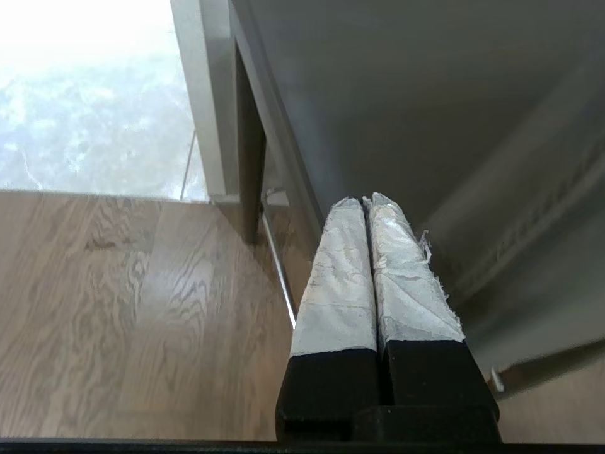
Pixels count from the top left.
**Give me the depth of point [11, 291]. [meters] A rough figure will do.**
~0.82 meters.

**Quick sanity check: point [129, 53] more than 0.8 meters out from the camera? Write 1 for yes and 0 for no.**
1

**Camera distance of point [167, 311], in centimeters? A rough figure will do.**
~82 centimeters.

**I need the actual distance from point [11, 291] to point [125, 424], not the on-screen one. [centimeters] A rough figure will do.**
~35 centimeters.

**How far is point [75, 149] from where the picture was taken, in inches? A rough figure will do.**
~40 inches.

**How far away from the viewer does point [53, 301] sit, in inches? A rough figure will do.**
~32 inches.

